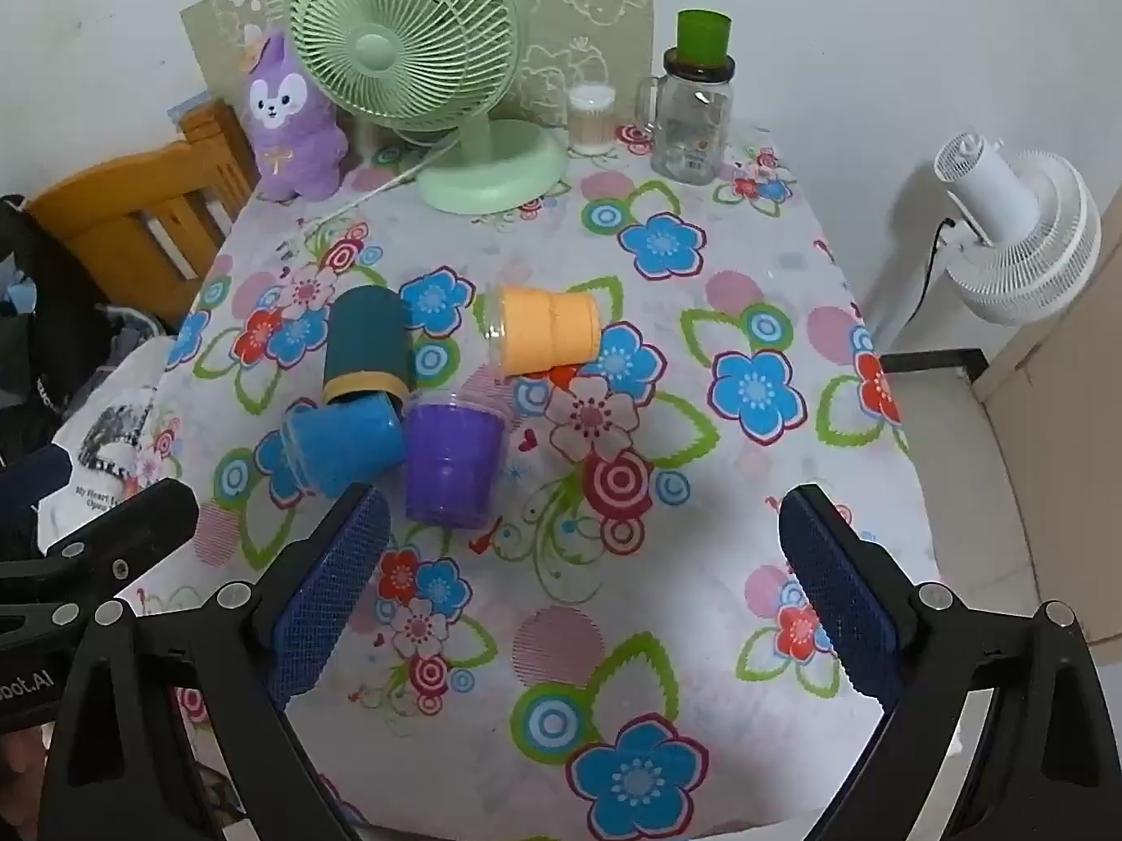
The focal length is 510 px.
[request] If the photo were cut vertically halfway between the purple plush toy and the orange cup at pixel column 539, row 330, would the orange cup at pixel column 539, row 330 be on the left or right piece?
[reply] Right.
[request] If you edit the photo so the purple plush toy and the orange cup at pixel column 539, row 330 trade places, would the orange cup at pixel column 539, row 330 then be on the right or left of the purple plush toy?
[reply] Left.
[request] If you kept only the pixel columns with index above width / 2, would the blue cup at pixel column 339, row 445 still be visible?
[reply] No.
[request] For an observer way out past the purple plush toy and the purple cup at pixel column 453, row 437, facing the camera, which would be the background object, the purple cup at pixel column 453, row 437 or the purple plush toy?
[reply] The purple cup.
